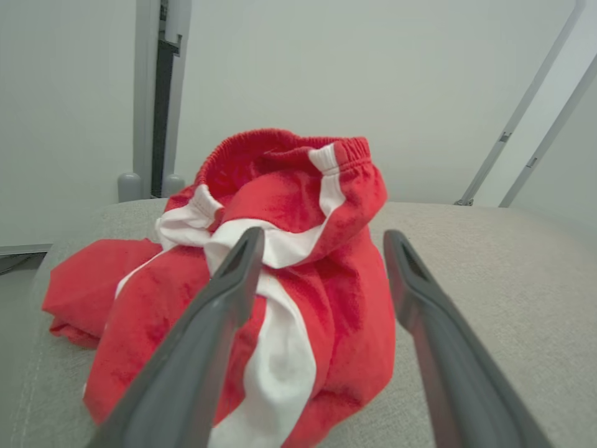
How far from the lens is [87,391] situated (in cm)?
15.8

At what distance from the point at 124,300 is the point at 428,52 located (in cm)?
80.0

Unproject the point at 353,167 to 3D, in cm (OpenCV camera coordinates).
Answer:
(2.7, -2.8, 15.0)

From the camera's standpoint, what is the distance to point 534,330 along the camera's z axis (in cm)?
28.1

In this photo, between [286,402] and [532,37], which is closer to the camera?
[286,402]

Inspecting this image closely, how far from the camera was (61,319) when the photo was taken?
19.8 centimetres

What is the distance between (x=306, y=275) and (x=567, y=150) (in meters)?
0.964

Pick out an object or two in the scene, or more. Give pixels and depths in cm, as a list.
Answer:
- seat [522,279]: 35.6 cm
- clothing [298,192]: 17.9 cm

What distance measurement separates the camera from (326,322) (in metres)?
0.135

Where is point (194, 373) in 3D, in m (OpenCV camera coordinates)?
(-0.021, 0.031, 0.064)

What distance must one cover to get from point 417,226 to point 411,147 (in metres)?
0.527

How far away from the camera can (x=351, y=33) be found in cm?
60.3

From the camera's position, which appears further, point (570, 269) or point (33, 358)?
point (570, 269)

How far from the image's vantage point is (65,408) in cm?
18.0

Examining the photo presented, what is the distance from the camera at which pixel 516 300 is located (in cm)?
31.6

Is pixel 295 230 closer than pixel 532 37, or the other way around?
pixel 295 230

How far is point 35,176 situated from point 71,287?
0.470m

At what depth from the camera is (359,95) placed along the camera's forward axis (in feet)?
2.283
